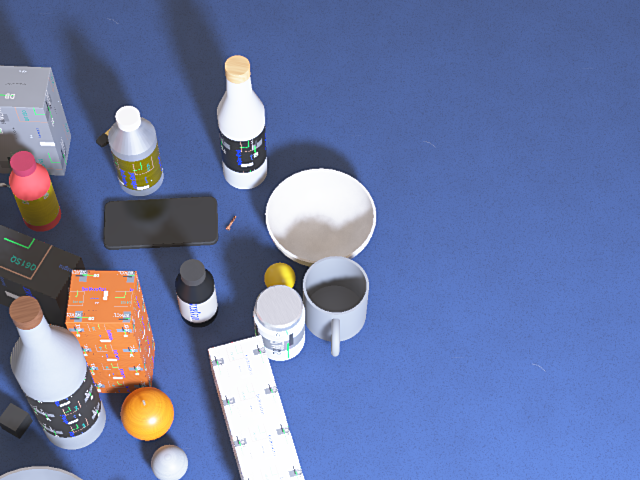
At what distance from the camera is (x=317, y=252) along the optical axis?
5.145 ft

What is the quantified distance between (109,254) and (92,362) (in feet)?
0.707

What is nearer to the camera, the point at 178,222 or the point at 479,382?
the point at 479,382

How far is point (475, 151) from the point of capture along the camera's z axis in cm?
165.6

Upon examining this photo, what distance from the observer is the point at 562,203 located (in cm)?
161.5

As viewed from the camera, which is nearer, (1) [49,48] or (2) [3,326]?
(2) [3,326]

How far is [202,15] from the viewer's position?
1.769 metres

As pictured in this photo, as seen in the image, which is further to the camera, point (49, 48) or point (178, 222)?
point (49, 48)

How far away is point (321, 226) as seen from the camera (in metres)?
1.588

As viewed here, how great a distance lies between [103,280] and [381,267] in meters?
0.399

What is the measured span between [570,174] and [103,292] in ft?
2.230

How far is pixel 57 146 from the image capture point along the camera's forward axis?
1578 millimetres

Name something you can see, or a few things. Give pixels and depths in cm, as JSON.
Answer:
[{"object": "bottle", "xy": [135, 153], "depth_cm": 152.6}]

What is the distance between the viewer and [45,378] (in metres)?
1.265

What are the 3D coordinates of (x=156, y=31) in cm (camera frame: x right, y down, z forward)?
(-23.9, -30.5, 175.3)

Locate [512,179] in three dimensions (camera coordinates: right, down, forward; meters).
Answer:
(0.262, -0.082, 1.634)

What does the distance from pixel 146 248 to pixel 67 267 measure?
14.6cm

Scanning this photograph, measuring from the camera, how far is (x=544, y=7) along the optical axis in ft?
5.857
